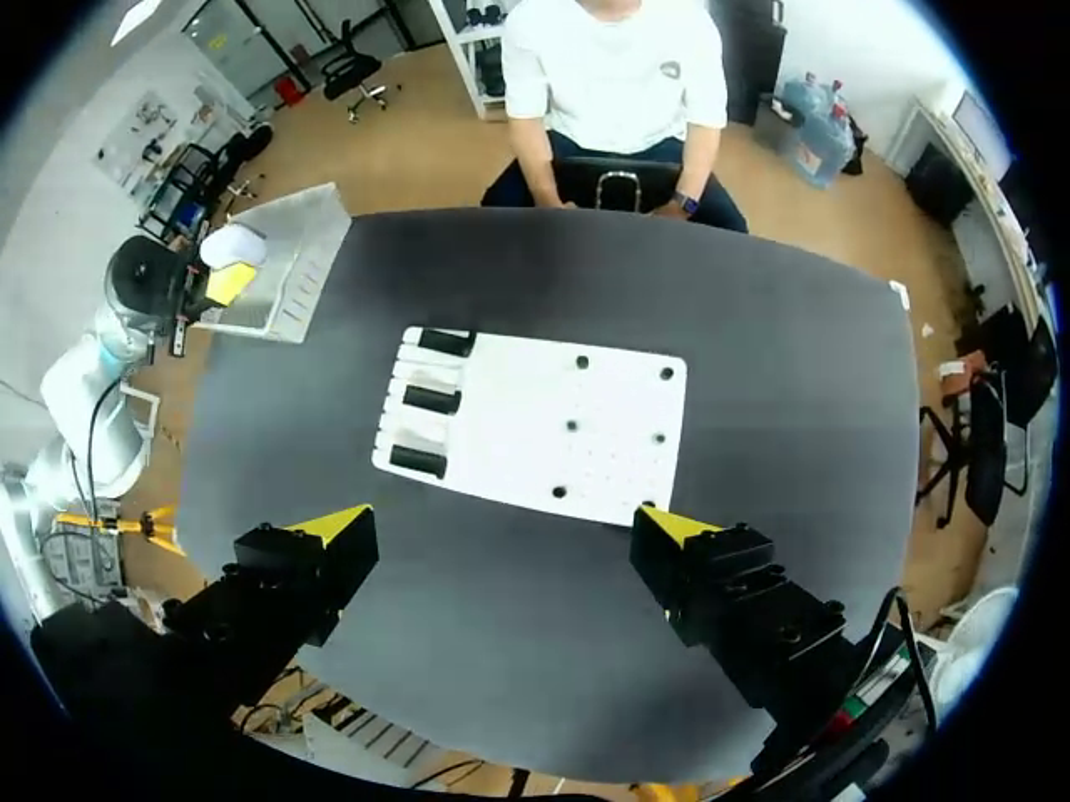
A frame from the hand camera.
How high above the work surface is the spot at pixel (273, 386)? 0 mm.
